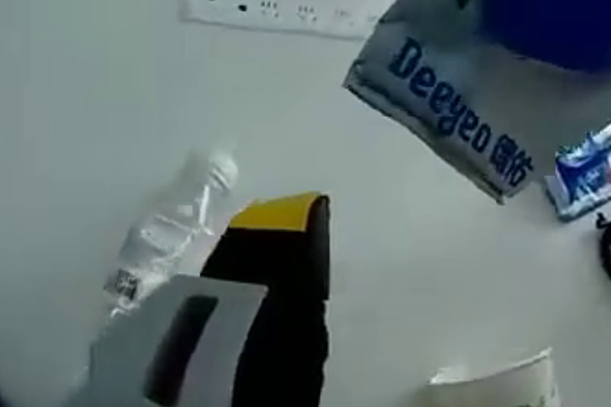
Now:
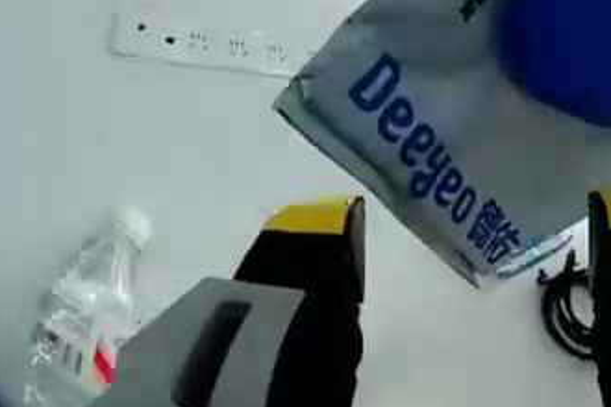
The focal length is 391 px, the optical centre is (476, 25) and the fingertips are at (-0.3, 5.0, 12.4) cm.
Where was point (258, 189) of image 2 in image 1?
[330, 135]
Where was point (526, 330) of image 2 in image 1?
[587, 269]
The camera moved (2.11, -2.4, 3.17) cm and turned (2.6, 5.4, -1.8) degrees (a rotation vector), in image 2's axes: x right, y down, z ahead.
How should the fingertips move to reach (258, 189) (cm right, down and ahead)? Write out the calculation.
Same point in image 1: (330, 135)
Lens distortion: too large to triangulate
Depth by eye ~ 24.1 cm
Right of the camera ~ -16.4 cm
Down from the camera ~ 12.3 cm
From the fingertips = (right, down, depth) - fingertips = (-16.4, 12.3, 24.1) - (-0.3, 5.0, 12.4) = (-16.1, 7.3, 11.7) cm
Between the fingers? no
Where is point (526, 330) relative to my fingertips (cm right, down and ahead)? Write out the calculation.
Same point in image 1: (587, 269)
Lens distortion: too large to triangulate
Depth by eye ~ 26.5 cm
Right of the camera ~ 4.4 cm
Down from the camera ~ 26.9 cm
From the fingertips = (right, down, depth) - fingertips = (4.4, 26.9, 26.5) - (-0.3, 5.0, 12.4) = (4.7, 21.9, 14.1) cm
Between the fingers? no
